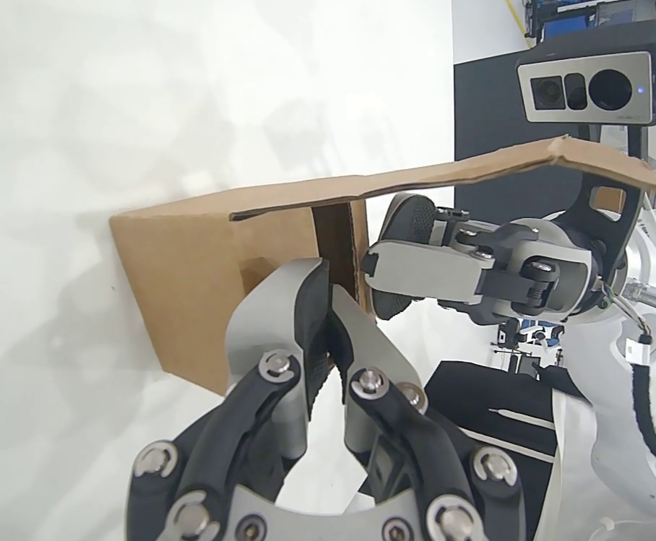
Q: Looking at this photo, what's the depth of pixel column 15, row 323, in centimeters? Round it.
A: 12 cm
Q: Looking at this photo, what's the depth of pixel column 86, row 271, in centimeters? Round it.
A: 14 cm
Q: Looking at this photo, what's the depth of pixel column 191, row 277, in centimeters? Round it.
A: 13 cm
Q: Looking at this photo, what's the depth of pixel column 456, row 462, in centimeters? Round it.
A: 7 cm
